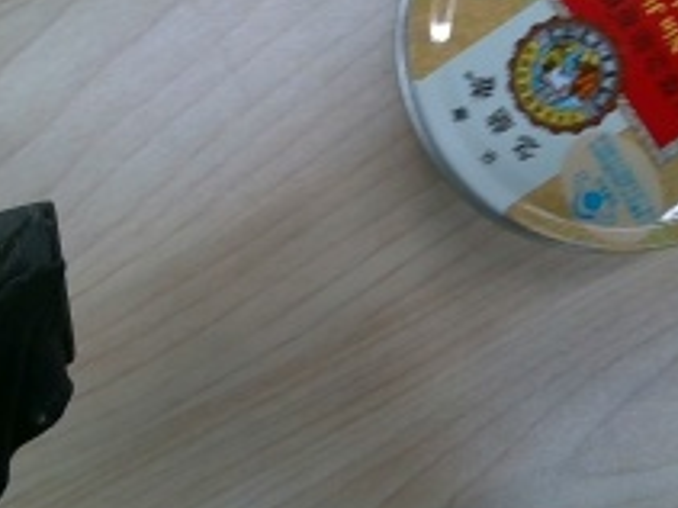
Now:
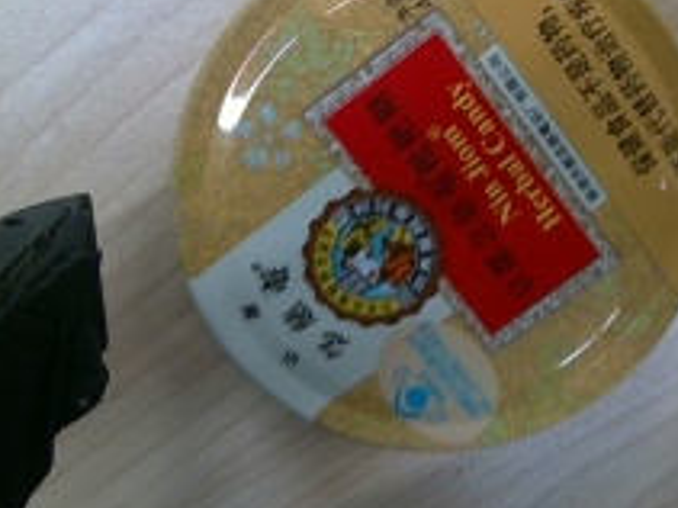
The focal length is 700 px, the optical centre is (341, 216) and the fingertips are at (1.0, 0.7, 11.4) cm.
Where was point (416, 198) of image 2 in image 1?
[604, 26]
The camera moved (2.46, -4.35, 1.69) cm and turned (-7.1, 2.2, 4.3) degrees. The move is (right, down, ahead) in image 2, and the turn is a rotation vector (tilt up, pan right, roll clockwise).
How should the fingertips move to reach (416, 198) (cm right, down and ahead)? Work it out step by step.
Match in image 1: (604, 26)
Lens distortion: small
Corrected for the turn = (604, 26) rotated by (7.1, -2.2, -4.3) degrees = (566, -87)
Disparity in y = -87 - 198 = -285 px
Pixels from centre = -87 - 216 = -303 px
Depth = (focal length * move down - pixels from centre * move ahead) / disparity = (700 * (-4.35) - (-303) * 1.69) / (-285) = (-3045 - (-512.07)) / (-285) = -2532.93 / (-285) = 8.9 cm
Right of the camera = (x - centre x) * depth / focal length = (416 - 341) * 8.9 / 700 = 1.0 cm
Down from the camera = (y - centre y) * depth / focal length = (198 - 216) * 8.9 / 700 = -0.2 cm
Offset = (right, down, depth) - fingertips = (1.0, -0.2, 8.9) - (1.0, 0.7, 11.4) = (0.0, -0.9, -2.5) cm
Is that point where the fingertips would close? maybe
